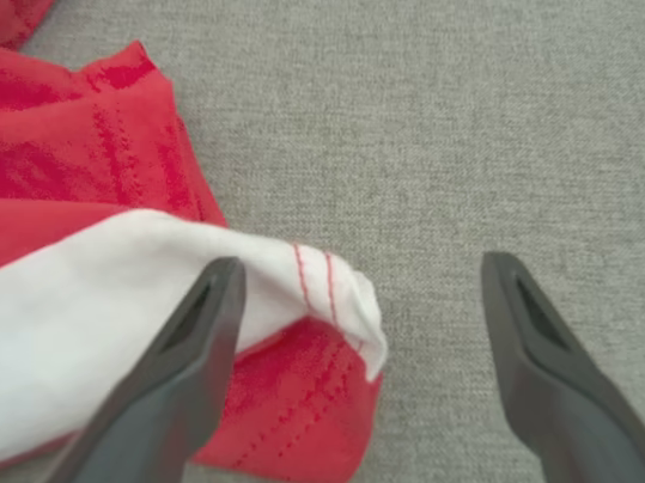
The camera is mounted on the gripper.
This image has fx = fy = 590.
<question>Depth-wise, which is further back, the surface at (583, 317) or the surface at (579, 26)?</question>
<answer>the surface at (579, 26)</answer>
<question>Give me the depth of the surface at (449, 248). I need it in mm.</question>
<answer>146 millimeters</answer>
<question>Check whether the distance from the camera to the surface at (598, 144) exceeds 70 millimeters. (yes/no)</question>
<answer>yes</answer>
